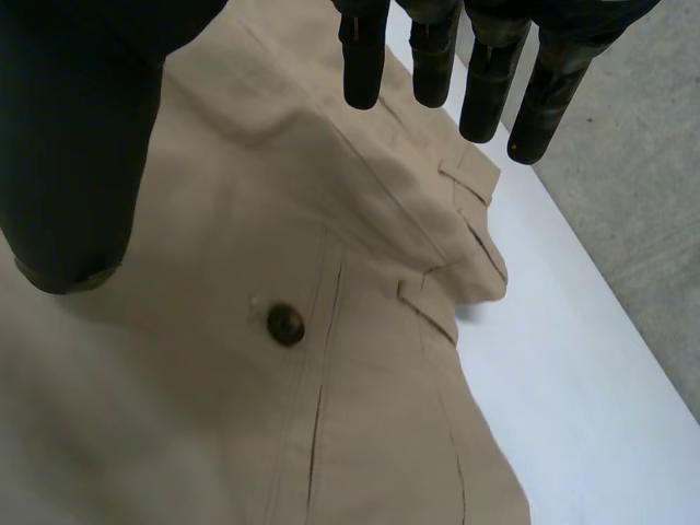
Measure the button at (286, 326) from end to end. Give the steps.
Physical span ≈ 2.0 cm
Opposite edges: (286, 304), (286, 346)
Span in the image = 346 - 304 = 42 px
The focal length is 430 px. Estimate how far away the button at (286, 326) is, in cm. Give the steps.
Depth = focal length × physical span / span in the image = 430 × 2.0 / 42 = 20.5 cm
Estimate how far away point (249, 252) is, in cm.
21.2
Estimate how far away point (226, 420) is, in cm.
16.1
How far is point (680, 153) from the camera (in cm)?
52.3
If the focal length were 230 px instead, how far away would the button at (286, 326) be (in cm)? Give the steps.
Depth = focal length × physical span / span in the image = 230 × 2.0 / 42 = 11.0 cm
